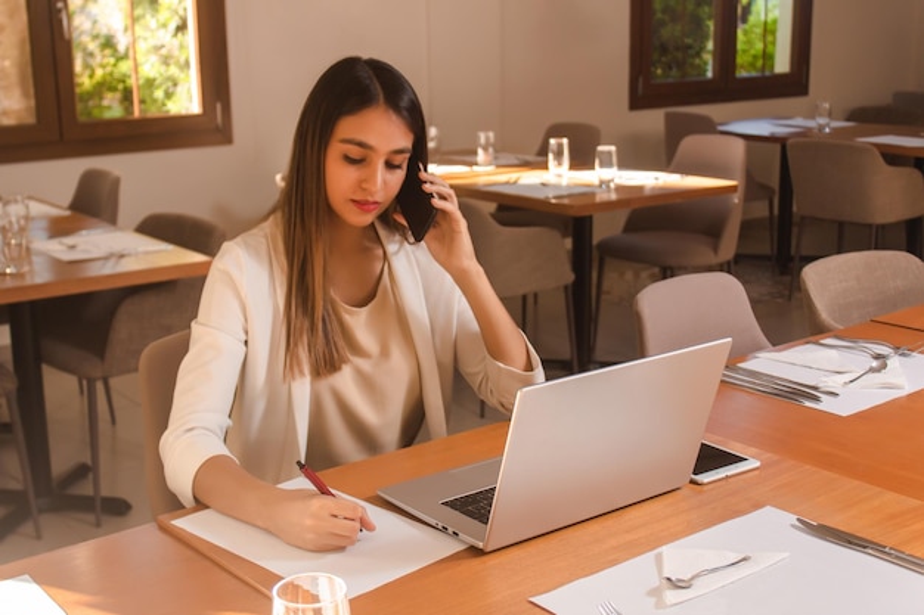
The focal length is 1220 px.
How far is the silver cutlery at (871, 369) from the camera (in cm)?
229.1
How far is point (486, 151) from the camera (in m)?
5.176
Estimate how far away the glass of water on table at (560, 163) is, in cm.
466.4
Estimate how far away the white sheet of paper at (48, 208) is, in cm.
439.1
